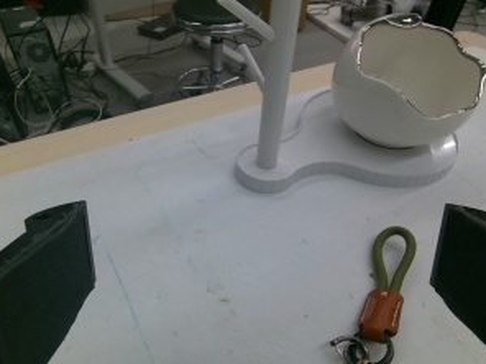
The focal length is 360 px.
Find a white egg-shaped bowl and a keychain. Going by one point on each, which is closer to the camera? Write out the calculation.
White egg-shaped bowl: pixel (409, 77), depth ≈ 37.9 cm
Keychain: pixel (380, 315), depth ≈ 22.9 cm
Depths: 22.9 < 37.9
Closer to the camera: keychain
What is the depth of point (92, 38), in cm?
203.5
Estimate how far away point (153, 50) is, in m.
2.054
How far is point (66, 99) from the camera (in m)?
1.556
